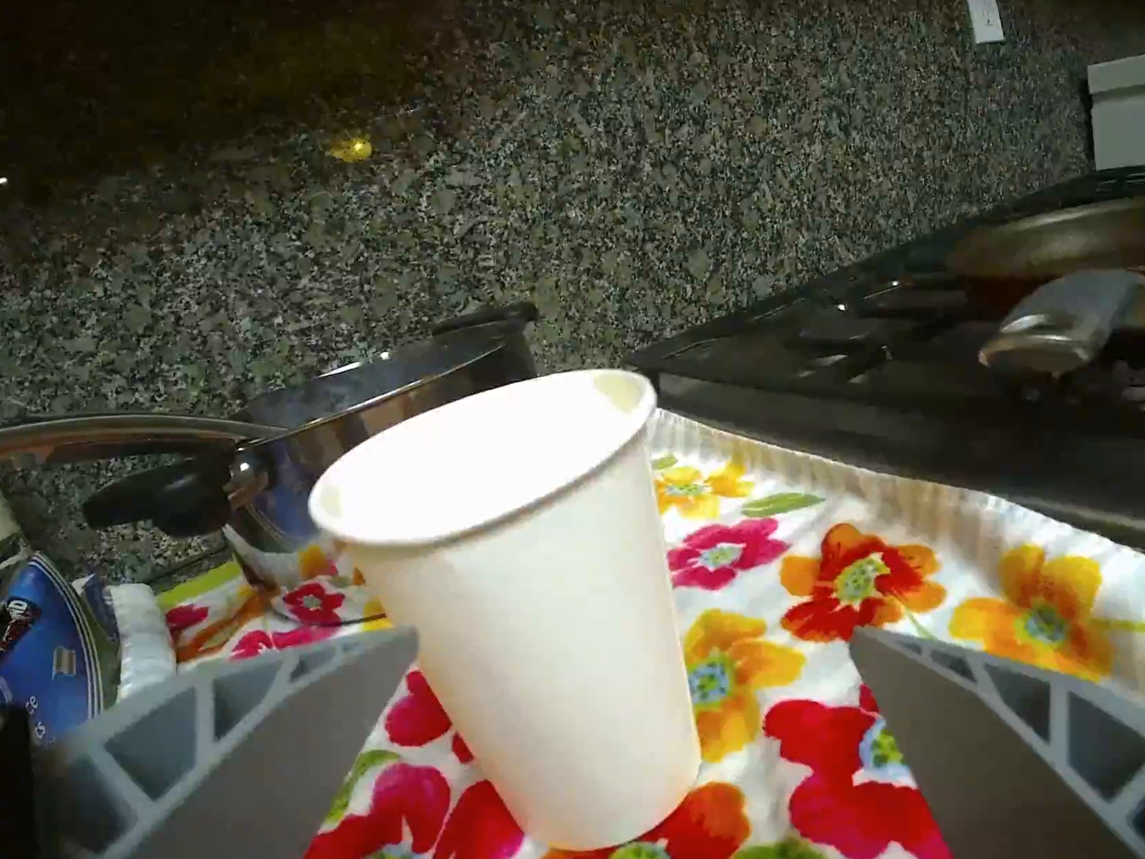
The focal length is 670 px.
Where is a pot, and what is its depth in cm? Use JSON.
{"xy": [245, 478], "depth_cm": 28.1}
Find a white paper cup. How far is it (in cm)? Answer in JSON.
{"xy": [498, 521], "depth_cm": 12.1}
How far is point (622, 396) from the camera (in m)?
0.159
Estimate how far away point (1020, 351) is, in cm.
15.1
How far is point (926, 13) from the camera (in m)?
0.782
